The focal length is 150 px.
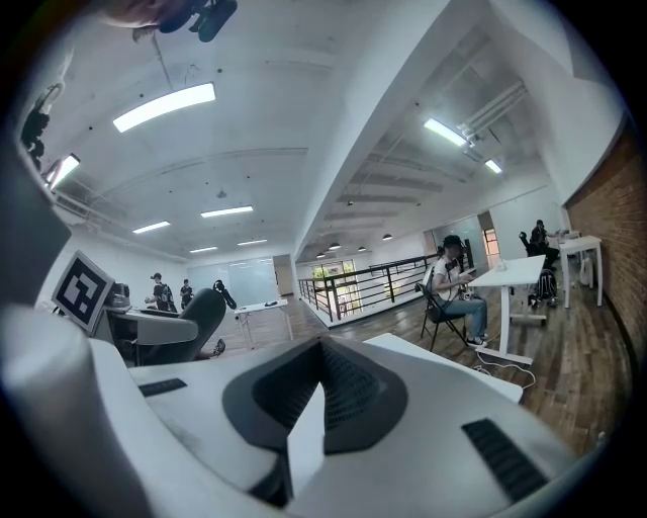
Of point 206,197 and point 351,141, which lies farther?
point 206,197

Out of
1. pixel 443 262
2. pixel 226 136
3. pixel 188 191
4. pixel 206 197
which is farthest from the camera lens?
pixel 206 197

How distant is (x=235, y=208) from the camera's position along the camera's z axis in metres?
2.582

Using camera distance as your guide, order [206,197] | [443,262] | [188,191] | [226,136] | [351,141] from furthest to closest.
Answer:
[206,197] > [188,191] > [226,136] > [443,262] > [351,141]

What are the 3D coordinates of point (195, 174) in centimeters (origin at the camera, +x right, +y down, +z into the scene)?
(-219.9, -143.0, 197.7)

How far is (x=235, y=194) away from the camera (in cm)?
289.0

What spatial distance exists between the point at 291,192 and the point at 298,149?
129.2 centimetres

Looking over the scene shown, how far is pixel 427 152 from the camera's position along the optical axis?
2.347m

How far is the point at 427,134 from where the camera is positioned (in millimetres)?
1883

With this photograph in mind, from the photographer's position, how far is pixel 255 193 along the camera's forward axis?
3.057m

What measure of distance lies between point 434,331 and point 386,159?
119.55 inches

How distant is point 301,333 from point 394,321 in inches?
62.56

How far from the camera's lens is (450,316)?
1129mm

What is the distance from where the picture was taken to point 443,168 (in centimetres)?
279.6

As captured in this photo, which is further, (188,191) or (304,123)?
(188,191)

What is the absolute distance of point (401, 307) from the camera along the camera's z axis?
274.3cm

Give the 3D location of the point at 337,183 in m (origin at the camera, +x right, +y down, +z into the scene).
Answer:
(0.151, -0.806, 1.565)

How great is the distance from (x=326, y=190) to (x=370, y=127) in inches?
38.14

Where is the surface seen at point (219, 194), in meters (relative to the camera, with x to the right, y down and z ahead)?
(-1.654, -1.004, 2.069)

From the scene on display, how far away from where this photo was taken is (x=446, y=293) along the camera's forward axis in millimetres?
1241

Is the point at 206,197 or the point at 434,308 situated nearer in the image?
the point at 434,308

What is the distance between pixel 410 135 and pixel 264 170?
8.606 feet

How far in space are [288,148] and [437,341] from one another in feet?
10.572
